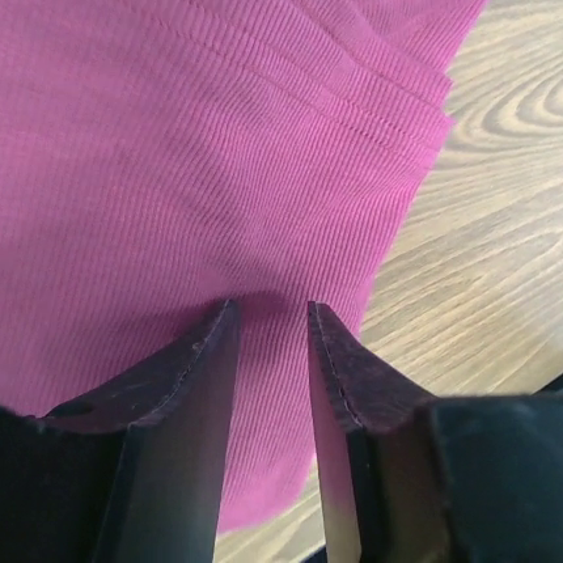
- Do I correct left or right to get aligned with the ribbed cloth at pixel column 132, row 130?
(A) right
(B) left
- B
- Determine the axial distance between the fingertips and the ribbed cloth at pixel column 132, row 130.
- 1.4 cm
